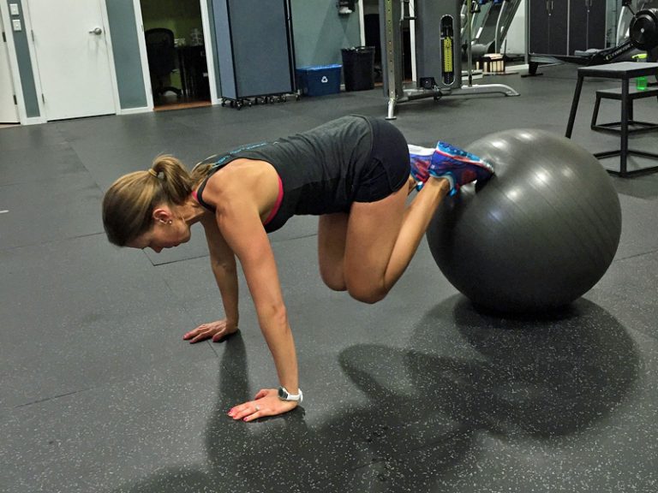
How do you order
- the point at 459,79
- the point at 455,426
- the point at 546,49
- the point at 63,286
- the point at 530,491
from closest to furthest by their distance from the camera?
1. the point at 530,491
2. the point at 455,426
3. the point at 63,286
4. the point at 459,79
5. the point at 546,49

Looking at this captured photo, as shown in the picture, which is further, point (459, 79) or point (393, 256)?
point (459, 79)

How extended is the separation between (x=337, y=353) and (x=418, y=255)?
961mm

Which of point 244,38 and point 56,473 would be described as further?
point 244,38

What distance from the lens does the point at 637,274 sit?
2521 mm

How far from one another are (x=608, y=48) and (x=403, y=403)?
25.5 ft

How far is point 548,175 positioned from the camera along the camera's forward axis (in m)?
2.03

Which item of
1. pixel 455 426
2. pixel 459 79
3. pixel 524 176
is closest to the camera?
pixel 455 426

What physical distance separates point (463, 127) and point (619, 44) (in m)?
3.82

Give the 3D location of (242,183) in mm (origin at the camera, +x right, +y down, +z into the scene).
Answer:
(-209, -153, 1640)

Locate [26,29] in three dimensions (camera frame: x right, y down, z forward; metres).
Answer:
(-3.53, -2.53, 7.89)

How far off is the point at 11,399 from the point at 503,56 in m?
9.26

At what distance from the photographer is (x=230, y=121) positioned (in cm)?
719

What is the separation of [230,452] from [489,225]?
0.99m

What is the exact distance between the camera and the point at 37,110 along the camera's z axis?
27.1 feet

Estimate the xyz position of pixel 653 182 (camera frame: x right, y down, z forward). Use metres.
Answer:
(1.80, -0.35, 3.74)

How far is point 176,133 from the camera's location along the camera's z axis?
6.61m

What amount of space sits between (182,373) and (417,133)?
3954 millimetres

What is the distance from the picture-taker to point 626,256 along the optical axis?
2707 millimetres

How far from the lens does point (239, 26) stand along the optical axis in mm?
7797

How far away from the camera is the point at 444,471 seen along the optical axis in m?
1.52

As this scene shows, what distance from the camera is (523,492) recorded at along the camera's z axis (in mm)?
1422

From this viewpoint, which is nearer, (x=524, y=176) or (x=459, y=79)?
(x=524, y=176)
